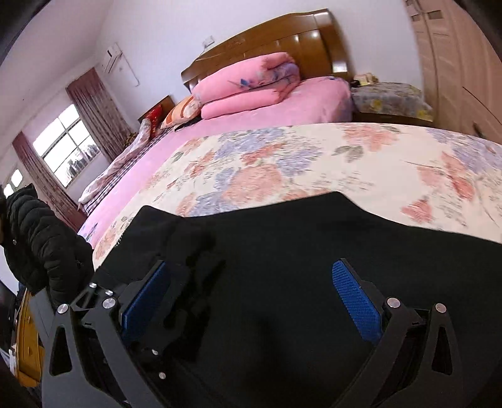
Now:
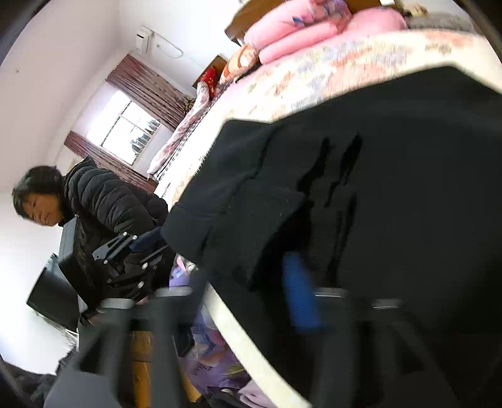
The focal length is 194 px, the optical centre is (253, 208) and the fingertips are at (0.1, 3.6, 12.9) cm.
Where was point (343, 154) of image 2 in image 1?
[205, 278]
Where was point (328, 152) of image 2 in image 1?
[194, 274]
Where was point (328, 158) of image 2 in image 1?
[195, 279]
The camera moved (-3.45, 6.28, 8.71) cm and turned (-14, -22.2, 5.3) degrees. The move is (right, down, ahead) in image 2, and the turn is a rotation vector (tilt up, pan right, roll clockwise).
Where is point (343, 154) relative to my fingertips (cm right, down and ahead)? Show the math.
Match in image 1: (205, 278)
Lens distortion: too large to triangulate
Depth by eye ≈ 13.5 cm
Right of the camera ≈ 7.1 cm
Down from the camera ≈ -4.1 cm
Offset = (right, down, depth) - fingertips = (7.1, -4.1, 13.5) - (0.1, 3.6, 12.9) = (7.0, -7.7, 0.6) cm
Between the fingers? no
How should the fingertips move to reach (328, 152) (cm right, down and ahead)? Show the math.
Match in image 1: (194, 274)
Lens distortion: too large to triangulate
Depth by eye ≈ 14.7 cm
Right of the camera ≈ 6.2 cm
Down from the camera ≈ -4.6 cm
Offset = (right, down, depth) - fingertips = (6.2, -4.6, 14.7) - (0.1, 3.6, 12.9) = (6.1, -8.2, 1.8) cm
Between the fingers? no
